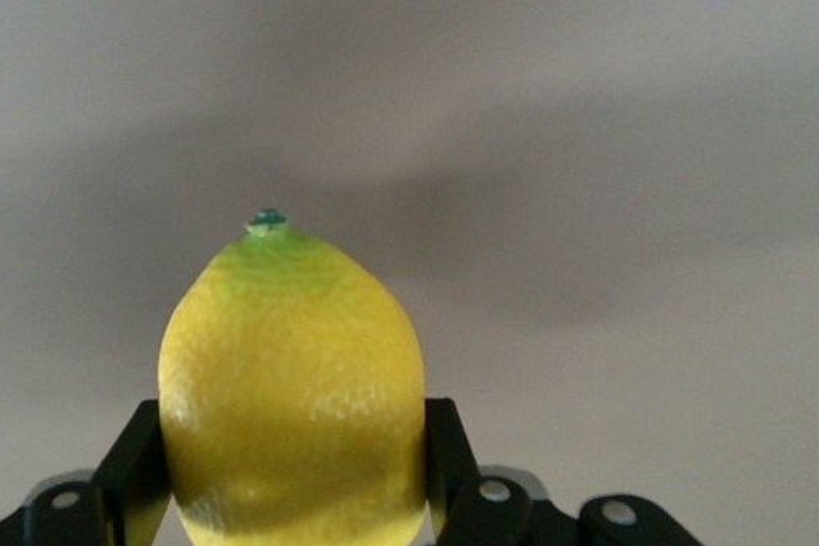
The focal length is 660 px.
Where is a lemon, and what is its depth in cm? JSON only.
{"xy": [290, 368], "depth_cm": 13.2}
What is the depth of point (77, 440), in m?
0.330
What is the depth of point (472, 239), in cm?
21.9
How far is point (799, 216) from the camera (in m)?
0.193
